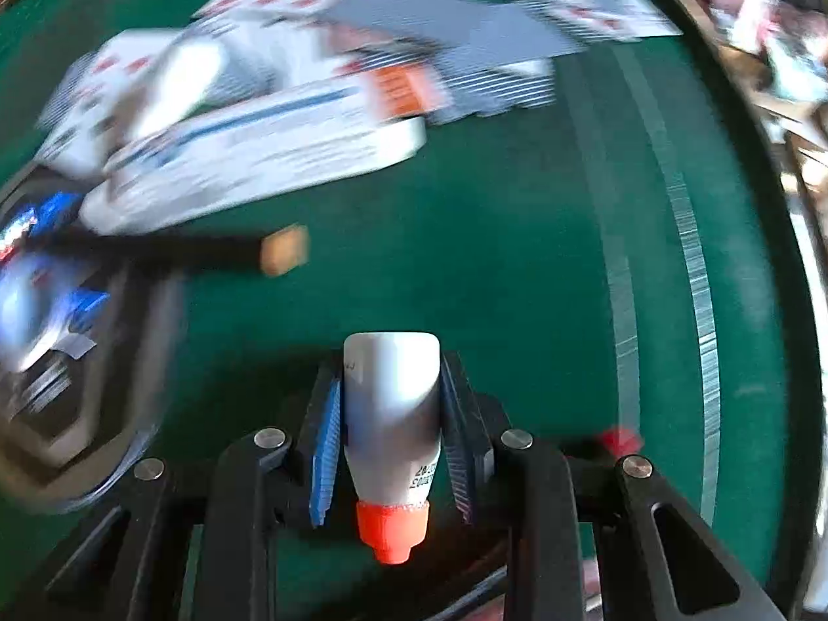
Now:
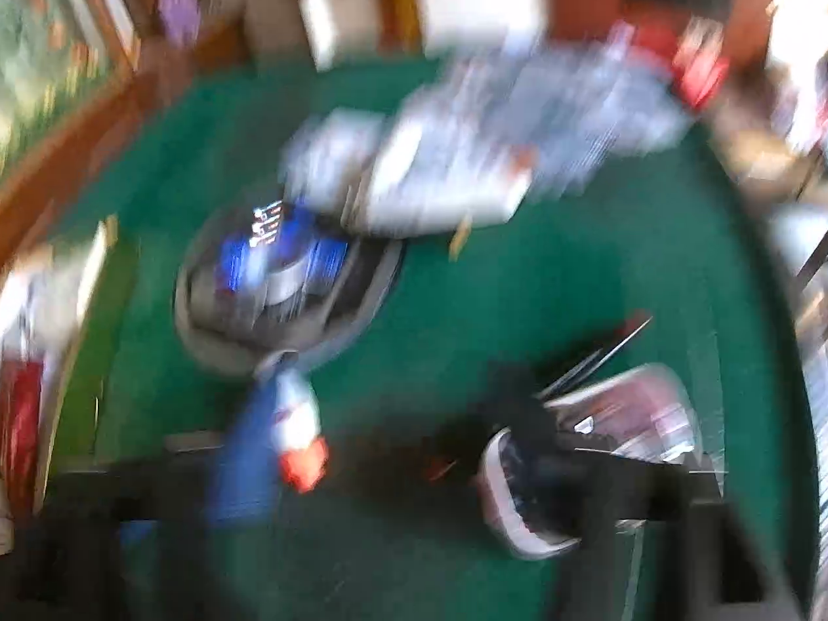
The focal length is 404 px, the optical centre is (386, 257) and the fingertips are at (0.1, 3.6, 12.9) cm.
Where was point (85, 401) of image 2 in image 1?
out of view
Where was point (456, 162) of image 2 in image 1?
[284, 104]
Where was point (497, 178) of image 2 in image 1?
[358, 123]
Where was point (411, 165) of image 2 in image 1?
[200, 118]
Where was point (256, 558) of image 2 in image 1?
out of view
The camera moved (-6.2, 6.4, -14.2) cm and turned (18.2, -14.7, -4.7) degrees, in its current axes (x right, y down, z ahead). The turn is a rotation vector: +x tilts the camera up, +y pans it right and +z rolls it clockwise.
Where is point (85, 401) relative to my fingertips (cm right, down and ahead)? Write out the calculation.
Same point in image 1: out of view, so can't triangulate
Estimated depth ≈ 23.4 cm
Right of the camera ≈ -23.4 cm
Down from the camera ≈ 11.2 cm
Offset = (right, down, depth) - fingertips = (-23.4, 11.2, 23.4) - (0.1, 3.6, 12.9) = (-23.5, 7.6, 10.5) cm
Between the fingers? no
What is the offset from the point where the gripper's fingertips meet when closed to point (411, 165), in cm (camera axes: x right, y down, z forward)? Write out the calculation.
Same point in image 1: (200, 118)
Lens distortion: too large to triangulate
Estimated depth ≈ 33.1 cm
Right of the camera ≈ 2.1 cm
Down from the camera ≈ -7.7 cm
Offset = (right, down, depth) - fingertips = (2.1, -7.7, 33.1) - (0.1, 3.6, 12.9) = (2.0, -11.3, 20.2) cm
Between the fingers? no
